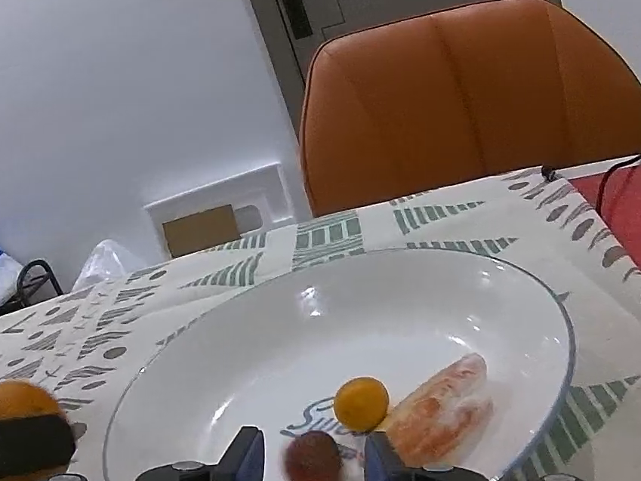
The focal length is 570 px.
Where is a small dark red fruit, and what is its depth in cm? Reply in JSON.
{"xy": [312, 464], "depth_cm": 19.7}
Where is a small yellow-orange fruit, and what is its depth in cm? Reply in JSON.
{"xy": [360, 402], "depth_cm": 23.3}
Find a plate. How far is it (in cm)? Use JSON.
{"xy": [371, 300], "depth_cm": 30.3}
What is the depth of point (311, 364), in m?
0.30
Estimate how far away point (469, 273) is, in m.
0.27
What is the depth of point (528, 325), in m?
0.23
